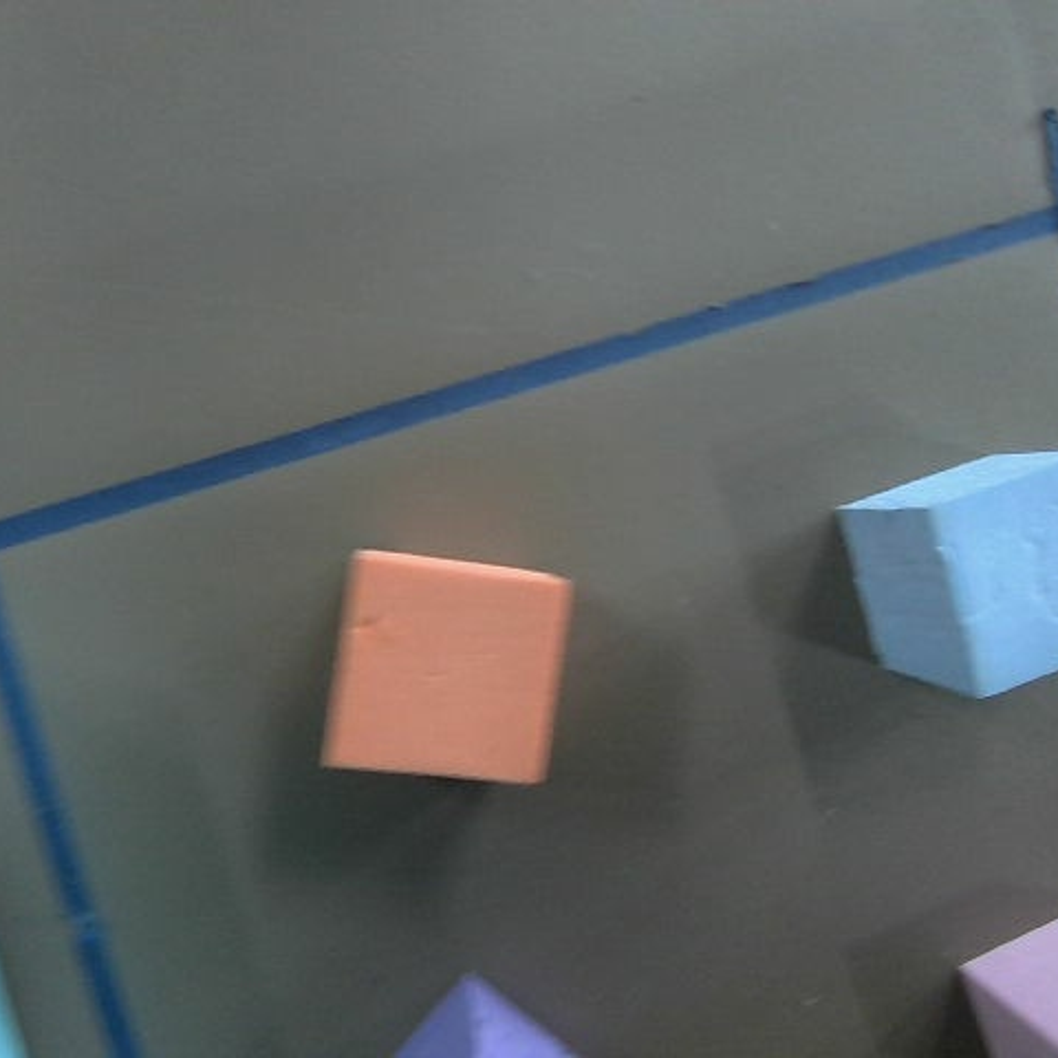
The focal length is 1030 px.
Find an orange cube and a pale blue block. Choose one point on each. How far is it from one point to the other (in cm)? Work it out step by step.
Orange cube: at (450, 660), depth ≈ 29.9 cm
Pale blue block: at (992, 563), depth ≈ 31.2 cm
Offset in the image plane ≈ 16.8 cm
Depth offset = 31.2 - 29.9 = 1.3 cm
Distance = √(offset in the image plane² + depth offset²) = √(16.8² + 1.3²) = 16.9 cm
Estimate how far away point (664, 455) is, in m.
0.363
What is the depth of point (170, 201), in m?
0.346
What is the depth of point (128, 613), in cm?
34.9
